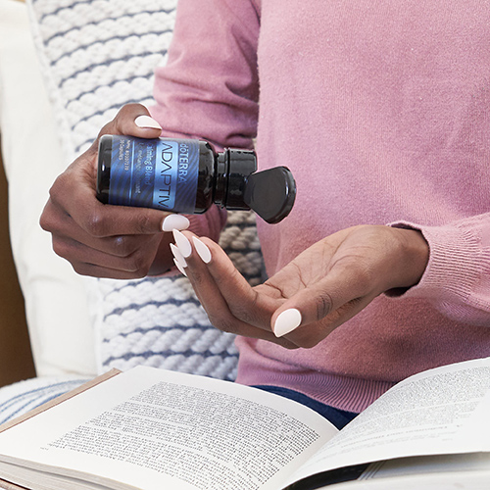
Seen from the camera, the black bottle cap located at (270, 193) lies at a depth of 0.549 m.
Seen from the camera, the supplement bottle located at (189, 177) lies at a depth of 0.553 m.
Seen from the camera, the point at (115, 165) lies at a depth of 0.547 m.
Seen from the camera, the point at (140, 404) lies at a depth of 0.581 m.
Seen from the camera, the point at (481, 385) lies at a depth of 0.515 m.
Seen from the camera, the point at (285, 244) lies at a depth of 0.738 m.
